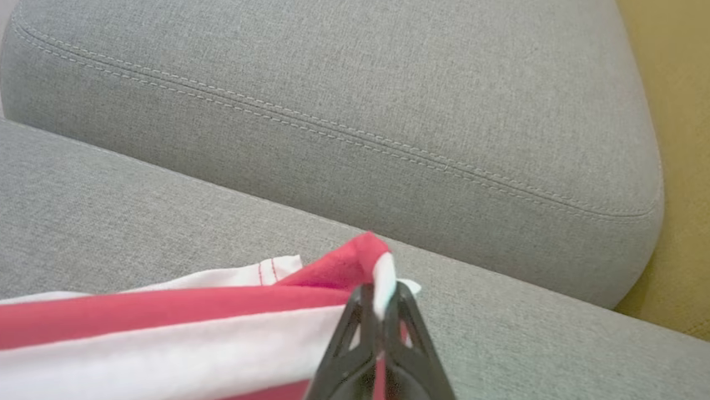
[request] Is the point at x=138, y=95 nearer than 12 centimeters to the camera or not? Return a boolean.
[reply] false
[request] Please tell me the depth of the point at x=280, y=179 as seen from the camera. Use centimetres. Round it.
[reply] 31
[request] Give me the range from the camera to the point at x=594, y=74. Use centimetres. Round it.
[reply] 39
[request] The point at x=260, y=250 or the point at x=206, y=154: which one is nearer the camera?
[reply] point at x=260, y=250
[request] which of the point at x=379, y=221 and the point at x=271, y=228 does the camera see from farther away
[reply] point at x=379, y=221
